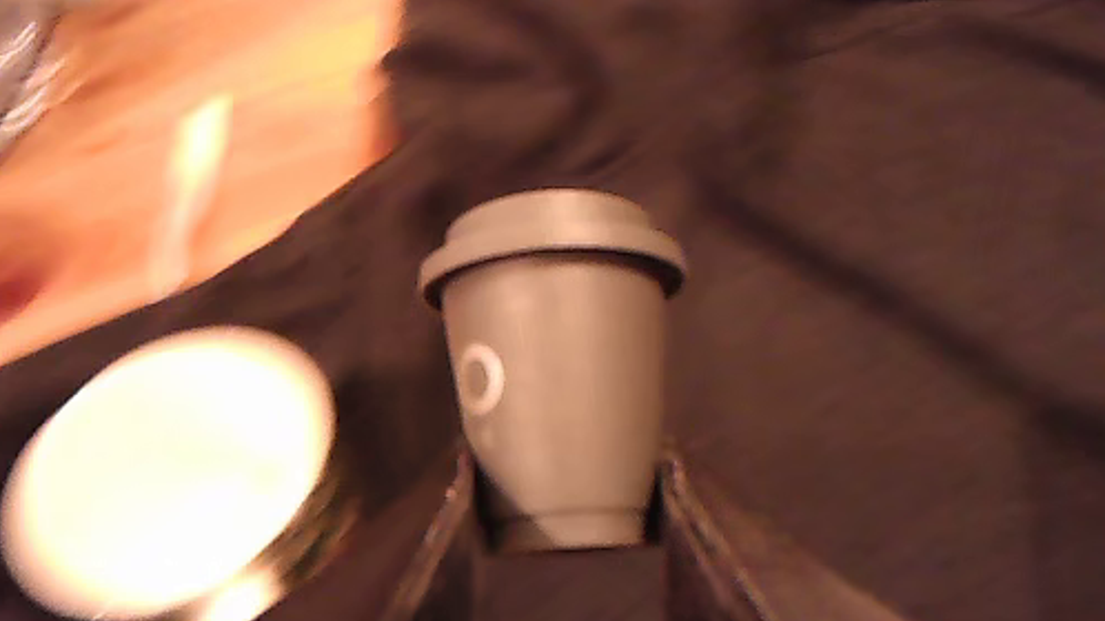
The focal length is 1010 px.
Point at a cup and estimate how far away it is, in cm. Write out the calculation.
Location: (549, 284)
Endpoints: (552, 191), (552, 548)
Span in the image = 548 − 191 = 357 px
Real span ≈ 4.2 cm
Depth = focal length × real span ÷ span in the image = 1010 × 4.2 ÷ 357 = 11.9 cm
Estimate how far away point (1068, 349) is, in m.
0.368
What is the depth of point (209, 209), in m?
0.450
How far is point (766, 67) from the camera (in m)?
0.462
